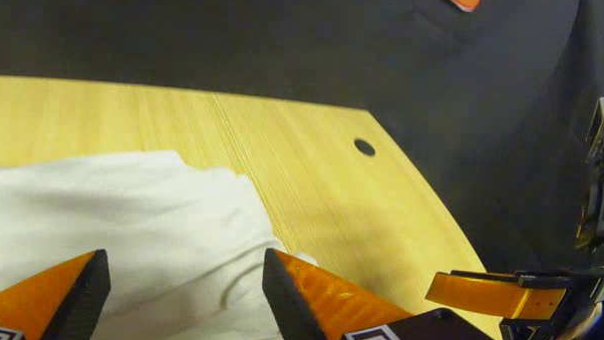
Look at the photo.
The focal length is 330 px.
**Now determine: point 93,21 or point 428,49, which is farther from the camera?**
point 428,49

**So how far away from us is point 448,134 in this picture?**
0.814 m

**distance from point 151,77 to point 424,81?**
0.550 m

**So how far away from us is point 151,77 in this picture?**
0.380 m

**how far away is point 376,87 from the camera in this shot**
0.626 m

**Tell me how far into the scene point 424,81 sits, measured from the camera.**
0.644 m

